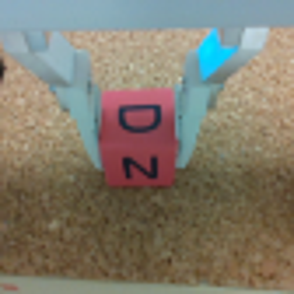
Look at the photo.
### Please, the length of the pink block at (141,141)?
4.6 cm.

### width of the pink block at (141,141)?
3.3 cm.

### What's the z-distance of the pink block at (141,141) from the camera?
16.4 cm.

